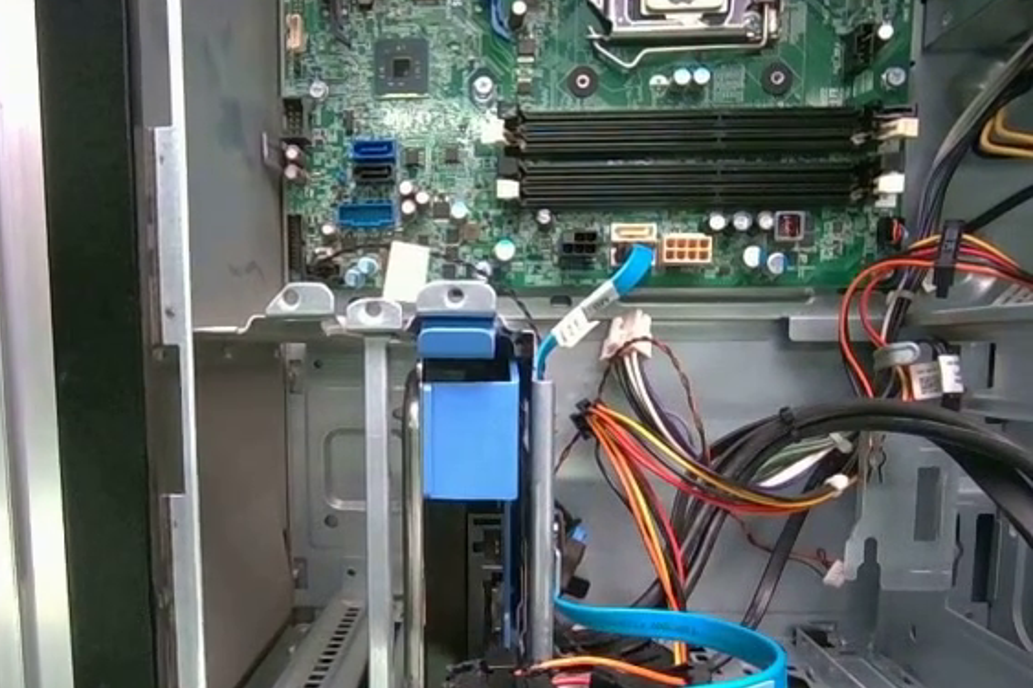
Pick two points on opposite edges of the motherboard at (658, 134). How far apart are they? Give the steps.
Actual size ≈ 24.0 cm
Endpoints: (283, 134), (914, 134)
Size in the image = 914 - 283 = 631 px
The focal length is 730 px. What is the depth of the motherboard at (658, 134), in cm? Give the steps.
Distance = focal length * actual size / size in the image = 730 * 24.0 / 631 = 27.8 cm
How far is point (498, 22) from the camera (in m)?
0.28
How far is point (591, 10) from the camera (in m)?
0.29
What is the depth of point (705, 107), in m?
0.29
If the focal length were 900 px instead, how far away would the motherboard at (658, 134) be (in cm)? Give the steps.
Distance = focal length * actual size / size in the image = 900 * 24.0 / 631 = 34.2 cm
